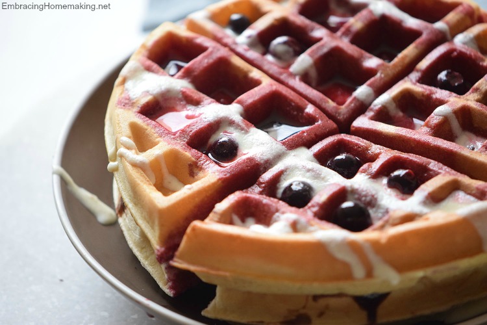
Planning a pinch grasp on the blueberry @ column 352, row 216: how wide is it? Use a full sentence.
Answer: A gripper closing on the blueberry @ column 352, row 216 needs an opening of about 12 mm.
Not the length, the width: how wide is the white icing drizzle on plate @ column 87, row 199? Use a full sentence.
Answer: Measured across, the white icing drizzle on plate @ column 87, row 199 comes to 6 mm.
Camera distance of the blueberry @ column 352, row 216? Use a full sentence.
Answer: The blueberry @ column 352, row 216 is at a depth of 314 mm.
